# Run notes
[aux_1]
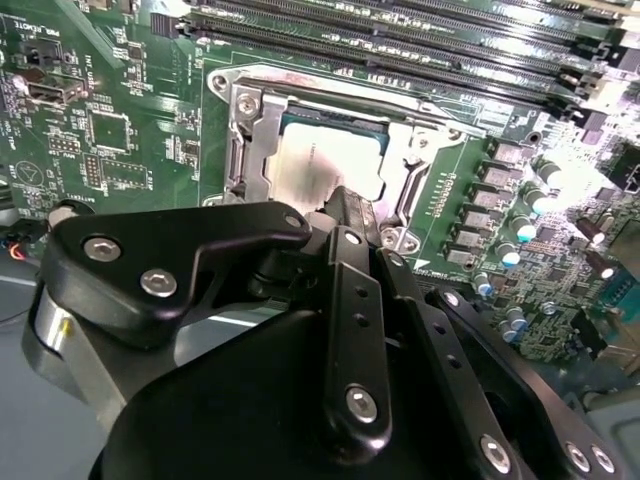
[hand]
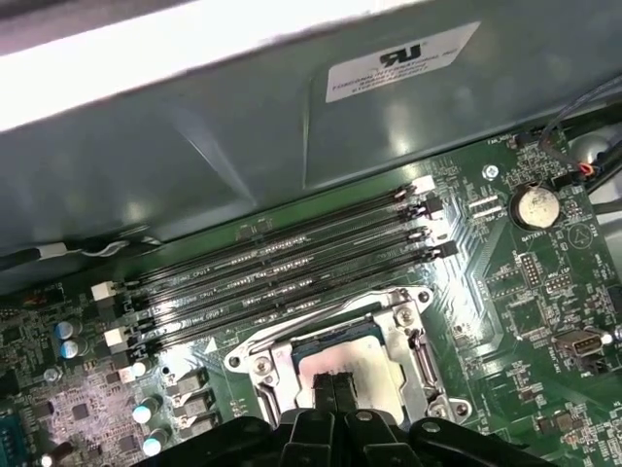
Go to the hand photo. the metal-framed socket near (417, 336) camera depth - 178 millimeters.
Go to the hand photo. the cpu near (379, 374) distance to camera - 174 millimeters.
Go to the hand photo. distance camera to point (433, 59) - 81 millimeters.
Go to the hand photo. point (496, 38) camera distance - 82 millimeters.
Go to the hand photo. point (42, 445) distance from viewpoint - 175 millimeters.
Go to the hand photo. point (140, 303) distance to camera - 177 millimeters.
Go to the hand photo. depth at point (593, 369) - 180 millimeters.
